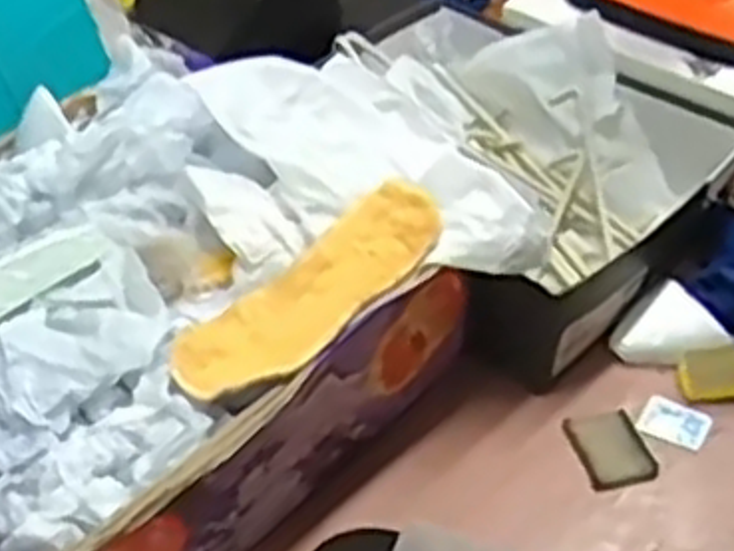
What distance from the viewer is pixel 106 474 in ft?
2.180

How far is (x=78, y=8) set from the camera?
0.881 metres

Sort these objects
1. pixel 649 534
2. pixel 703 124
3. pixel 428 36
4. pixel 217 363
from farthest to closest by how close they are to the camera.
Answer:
pixel 428 36
pixel 703 124
pixel 649 534
pixel 217 363

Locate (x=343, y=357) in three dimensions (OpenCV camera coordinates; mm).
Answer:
(-15, 50, 749)

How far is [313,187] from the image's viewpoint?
0.792m

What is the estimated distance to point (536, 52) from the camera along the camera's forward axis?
1.010m

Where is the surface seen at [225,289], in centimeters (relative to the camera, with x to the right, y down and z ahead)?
(-9.1, 0.9, 79.0)

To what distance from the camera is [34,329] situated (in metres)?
0.740

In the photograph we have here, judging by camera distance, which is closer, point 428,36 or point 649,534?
point 649,534

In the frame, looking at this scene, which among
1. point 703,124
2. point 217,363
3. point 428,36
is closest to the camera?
point 217,363

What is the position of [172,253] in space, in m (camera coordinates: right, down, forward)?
(-0.125, -0.014, 0.785)

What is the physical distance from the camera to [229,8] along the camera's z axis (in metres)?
1.136

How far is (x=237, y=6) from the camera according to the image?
1135mm

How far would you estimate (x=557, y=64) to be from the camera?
998 millimetres

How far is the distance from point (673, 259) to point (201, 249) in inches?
14.57

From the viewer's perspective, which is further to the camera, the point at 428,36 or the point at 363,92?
the point at 428,36

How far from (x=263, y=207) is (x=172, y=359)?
0.441ft

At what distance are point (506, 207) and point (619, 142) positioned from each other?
0.243 metres

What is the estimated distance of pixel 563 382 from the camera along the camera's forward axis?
2.892 feet

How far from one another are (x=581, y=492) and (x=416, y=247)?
200 millimetres

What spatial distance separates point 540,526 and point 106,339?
0.309m

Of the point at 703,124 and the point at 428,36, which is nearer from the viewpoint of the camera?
the point at 703,124

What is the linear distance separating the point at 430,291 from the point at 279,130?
0.142 meters
